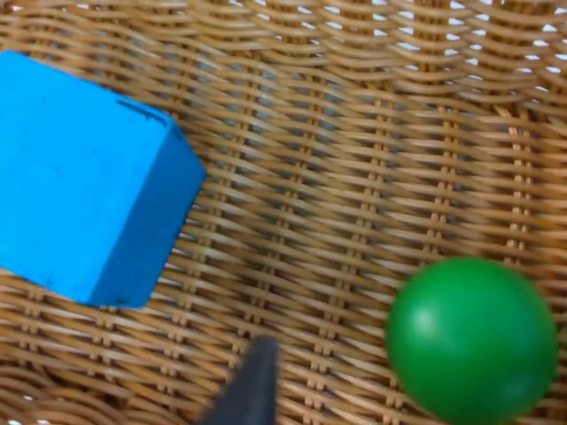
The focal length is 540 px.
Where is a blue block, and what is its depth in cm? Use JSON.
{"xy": [103, 176], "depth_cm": 13.0}
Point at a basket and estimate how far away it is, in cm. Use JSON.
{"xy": [378, 139], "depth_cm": 18.6}
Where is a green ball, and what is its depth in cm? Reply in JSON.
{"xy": [473, 347], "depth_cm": 13.6}
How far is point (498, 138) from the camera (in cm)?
18.3
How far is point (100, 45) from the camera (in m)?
0.197
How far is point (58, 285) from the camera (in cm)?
12.4
